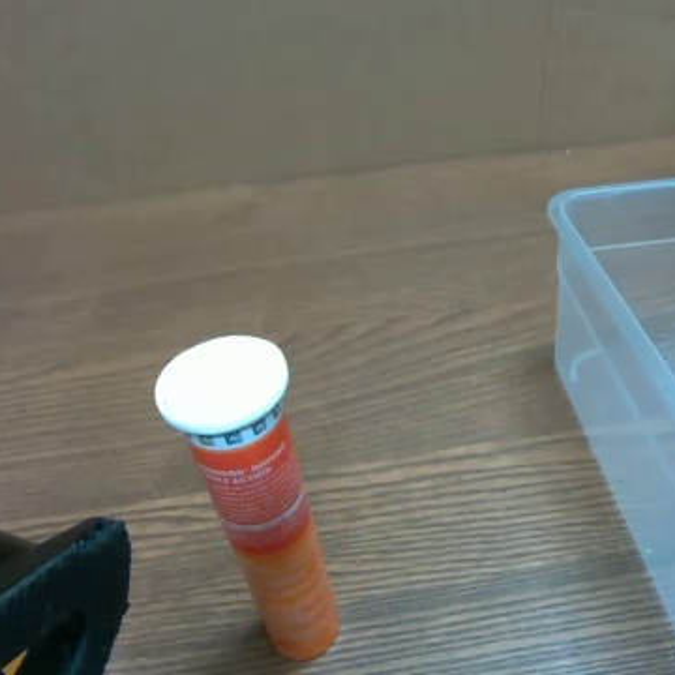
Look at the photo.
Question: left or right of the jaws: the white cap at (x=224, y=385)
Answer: Left, that's it.

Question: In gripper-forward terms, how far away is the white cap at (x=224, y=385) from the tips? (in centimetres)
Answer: Something like 6.3cm.

